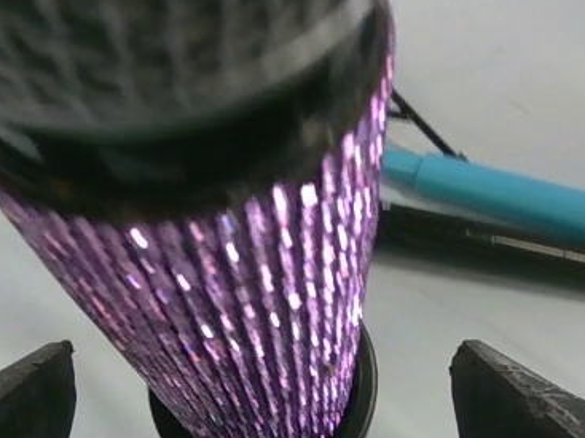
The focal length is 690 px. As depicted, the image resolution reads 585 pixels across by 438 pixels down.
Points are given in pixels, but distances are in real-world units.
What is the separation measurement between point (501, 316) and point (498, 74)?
24.9cm

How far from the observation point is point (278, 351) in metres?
0.085

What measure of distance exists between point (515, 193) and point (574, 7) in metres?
0.274

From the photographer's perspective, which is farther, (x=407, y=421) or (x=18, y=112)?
(x=407, y=421)

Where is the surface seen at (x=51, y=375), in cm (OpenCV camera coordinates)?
(-4.7, 3.0, 13.0)

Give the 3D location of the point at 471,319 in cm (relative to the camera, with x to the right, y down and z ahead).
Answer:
(12.4, 7.0, 47.7)

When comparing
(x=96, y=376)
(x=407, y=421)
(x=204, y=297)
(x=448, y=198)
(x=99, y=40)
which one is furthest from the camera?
(x=448, y=198)

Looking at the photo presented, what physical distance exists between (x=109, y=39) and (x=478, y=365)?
0.104 m

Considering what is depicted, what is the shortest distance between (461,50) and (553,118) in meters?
0.112

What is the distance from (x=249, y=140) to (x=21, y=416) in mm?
82

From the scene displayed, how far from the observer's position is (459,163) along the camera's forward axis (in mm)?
526

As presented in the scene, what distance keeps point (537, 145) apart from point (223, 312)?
544 mm

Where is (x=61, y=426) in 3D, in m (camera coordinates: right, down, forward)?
(-0.048, 0.043, 0.137)

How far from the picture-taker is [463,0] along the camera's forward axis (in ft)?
2.271

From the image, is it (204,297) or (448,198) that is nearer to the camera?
(204,297)

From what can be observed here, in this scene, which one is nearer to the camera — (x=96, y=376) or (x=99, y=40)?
(x=99, y=40)

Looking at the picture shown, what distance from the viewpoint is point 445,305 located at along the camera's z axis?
48.5 centimetres

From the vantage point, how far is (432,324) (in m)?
0.476

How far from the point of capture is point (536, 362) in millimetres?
455

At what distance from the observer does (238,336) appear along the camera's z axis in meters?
0.079

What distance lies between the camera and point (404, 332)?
0.473 m

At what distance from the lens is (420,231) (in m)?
0.486

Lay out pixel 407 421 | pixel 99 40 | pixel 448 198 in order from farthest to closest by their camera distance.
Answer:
pixel 448 198
pixel 407 421
pixel 99 40
